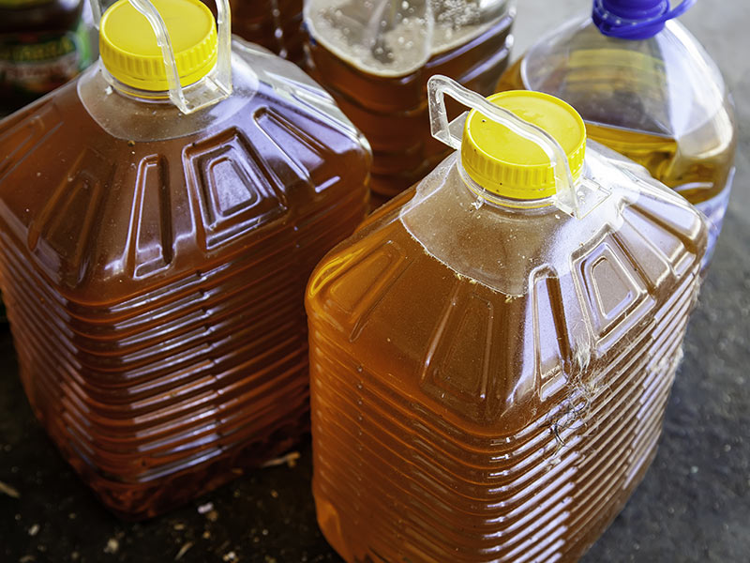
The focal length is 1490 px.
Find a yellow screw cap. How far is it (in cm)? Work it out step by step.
Position in the image: (517, 152)
Endpoints: (464, 168), (582, 122)
Apparent size = sqrt((582 - 464)^2 + (168 - 122)^2) = 127 px
True size ≈ 5.2 cm
Distance from the camera = focal length * true size / apparent size = 1490 * 5.2 / 127 = 61.0 cm
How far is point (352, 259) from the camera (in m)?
0.65
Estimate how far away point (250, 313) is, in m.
0.72
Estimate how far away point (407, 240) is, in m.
0.64
